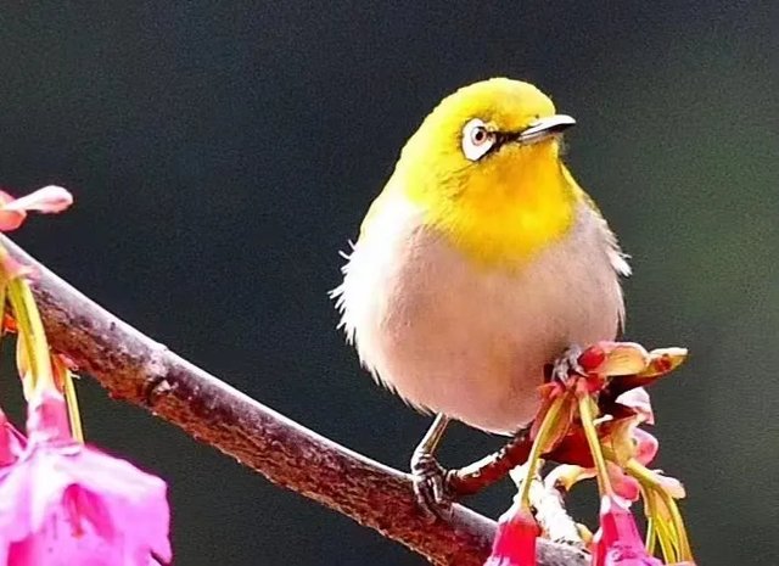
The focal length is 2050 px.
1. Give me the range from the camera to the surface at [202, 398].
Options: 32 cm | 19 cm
32 cm
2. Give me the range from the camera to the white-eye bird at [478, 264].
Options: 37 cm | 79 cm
37 cm
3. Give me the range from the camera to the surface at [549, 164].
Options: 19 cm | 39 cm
39 cm
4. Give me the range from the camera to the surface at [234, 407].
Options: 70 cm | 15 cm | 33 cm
33 cm
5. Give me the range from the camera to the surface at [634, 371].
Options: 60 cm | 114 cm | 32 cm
32 cm
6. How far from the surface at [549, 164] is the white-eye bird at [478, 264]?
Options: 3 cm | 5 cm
3 cm
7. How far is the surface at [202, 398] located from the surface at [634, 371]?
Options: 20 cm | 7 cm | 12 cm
7 cm
